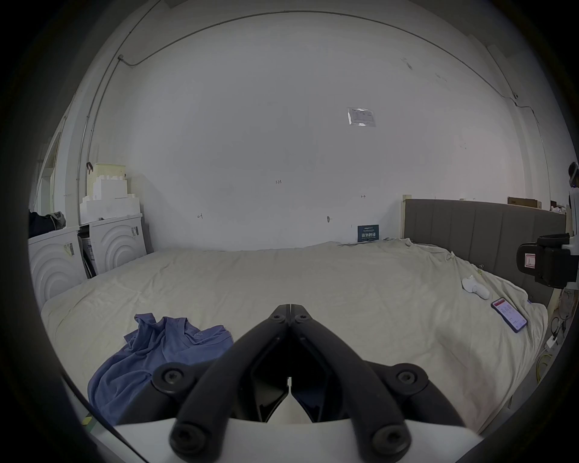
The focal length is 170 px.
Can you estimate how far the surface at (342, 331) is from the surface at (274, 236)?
~92.1 centimetres

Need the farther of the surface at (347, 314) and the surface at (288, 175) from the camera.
the surface at (288, 175)

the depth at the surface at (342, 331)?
~35.6 centimetres

